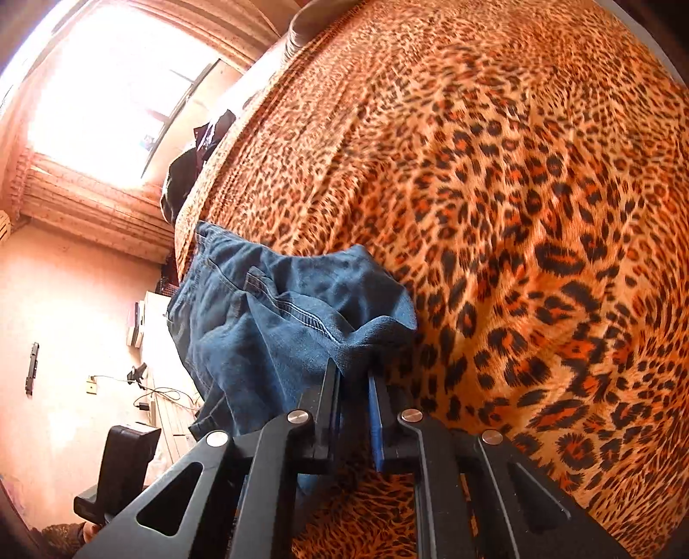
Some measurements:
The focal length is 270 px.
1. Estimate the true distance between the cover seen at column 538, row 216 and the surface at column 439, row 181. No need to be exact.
around 8 cm
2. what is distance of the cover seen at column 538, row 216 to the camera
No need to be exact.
around 13 cm
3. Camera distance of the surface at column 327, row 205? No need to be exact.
around 24 cm
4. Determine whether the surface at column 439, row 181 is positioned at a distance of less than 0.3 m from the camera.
yes
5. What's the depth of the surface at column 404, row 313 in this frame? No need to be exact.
around 16 cm
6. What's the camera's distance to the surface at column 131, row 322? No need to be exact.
around 159 cm
